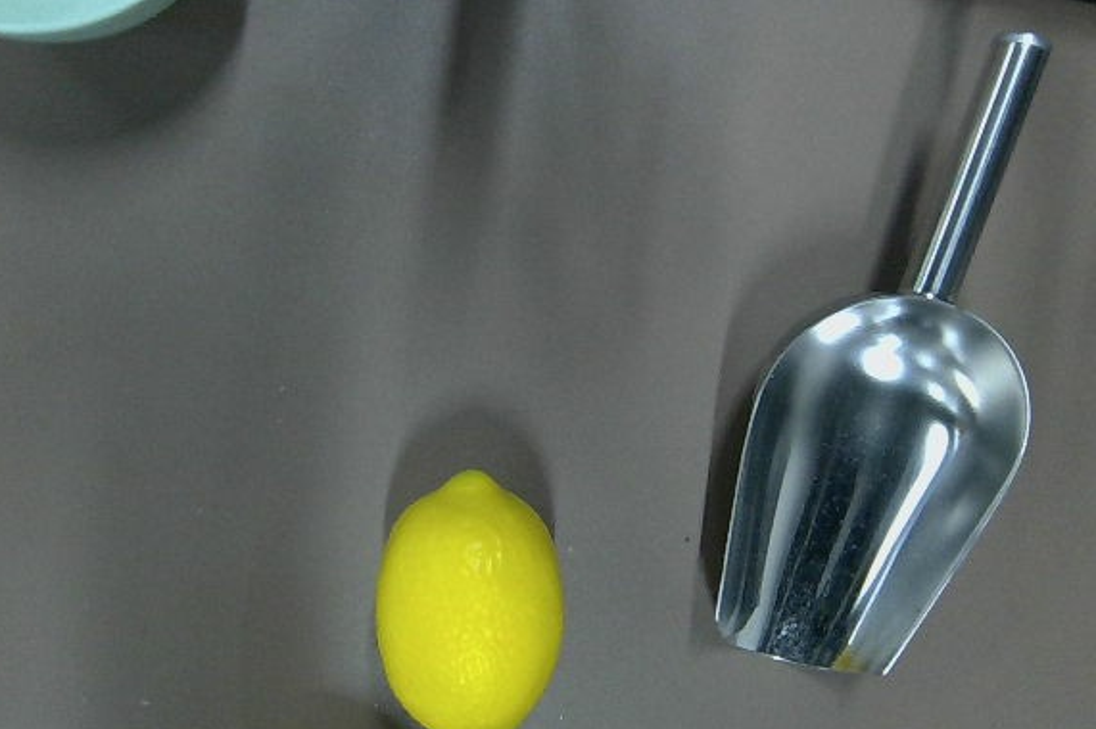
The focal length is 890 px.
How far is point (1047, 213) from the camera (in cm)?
35.8
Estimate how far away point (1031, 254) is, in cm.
35.7
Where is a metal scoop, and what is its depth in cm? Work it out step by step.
Pixel: (889, 421)
Opposite edges: (839, 311), (1027, 426)
Size in the image = √((1027 − 839)² + (426 − 311)²) = 220 px
Physical size ≈ 7.8 cm
Distance = focal length × physical size ÷ size in the image = 890 × 7.8 ÷ 220 = 31.6 cm
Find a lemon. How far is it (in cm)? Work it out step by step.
Pixel: (471, 586)
Opposite edges: (377, 611), (563, 611)
Size in the image = 563 − 377 = 186 px
Physical size ≈ 6.1 cm
Distance = focal length × physical size ÷ size in the image = 890 × 6.1 ÷ 186 = 29.2 cm
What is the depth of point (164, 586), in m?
0.332
